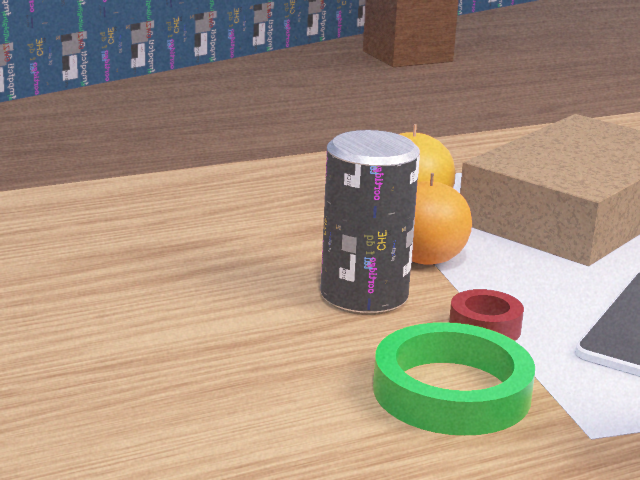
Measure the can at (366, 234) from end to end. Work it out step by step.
Actual size: about 13.4 cm
Edges: (360, 314), (375, 130)
Size in the image = sqrt((375 - 360)^2 + (314 - 130)^2) = 185 px
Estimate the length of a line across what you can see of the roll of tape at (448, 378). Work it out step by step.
Actual size: about 9.9 cm
Edges: (374, 372), (533, 385)
Size in the image = sqrt((533 - 374)^2 + (385 - 372)^2) = 160 px
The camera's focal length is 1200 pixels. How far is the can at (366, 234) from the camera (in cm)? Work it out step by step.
Depth = focal length * actual size / size in the image = 1200 * 13.4 / 185 = 86.9 cm
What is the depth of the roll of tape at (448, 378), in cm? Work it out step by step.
Depth = focal length * actual size / size in the image = 1200 * 9.9 / 160 = 74.2 cm
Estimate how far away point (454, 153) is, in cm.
120.4
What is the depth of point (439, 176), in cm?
100.9
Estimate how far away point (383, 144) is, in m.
0.848
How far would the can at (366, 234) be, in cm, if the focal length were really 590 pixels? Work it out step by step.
Depth = focal length * actual size / size in the image = 590 * 13.4 / 185 = 42.7 cm
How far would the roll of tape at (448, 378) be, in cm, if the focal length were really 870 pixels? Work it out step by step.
Depth = focal length * actual size / size in the image = 870 * 9.9 / 160 = 53.8 cm
